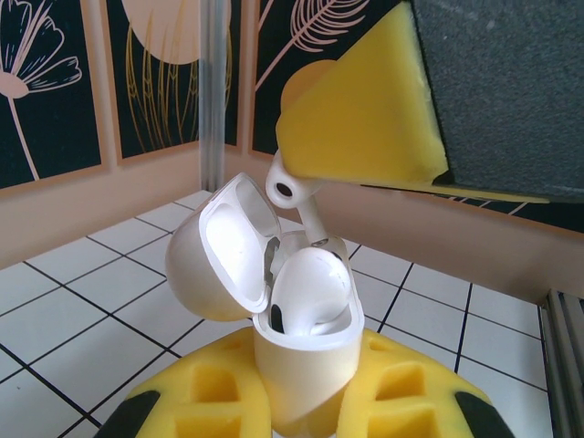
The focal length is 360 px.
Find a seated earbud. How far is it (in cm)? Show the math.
Pixel: (311, 291)
Endpoints: (272, 291), (349, 291)
Size in the image = 349 - 272 = 77 px
True size: about 1.5 cm
Depth = focal length * true size / size in the image = 360 * 1.5 / 77 = 7.0 cm
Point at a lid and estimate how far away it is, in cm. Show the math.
Pixel: (238, 230)
Endpoints: (193, 214), (268, 297)
Size in the image = sqrt((268 - 193)^2 + (297 - 214)^2) = 112 px
True size: about 2.2 cm
Depth = focal length * true size / size in the image = 360 * 2.2 / 112 = 7.1 cm
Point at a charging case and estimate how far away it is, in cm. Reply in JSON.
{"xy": [228, 250], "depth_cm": 6.6}
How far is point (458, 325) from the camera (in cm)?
50.6
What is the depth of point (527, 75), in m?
0.06
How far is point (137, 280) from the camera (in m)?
0.52
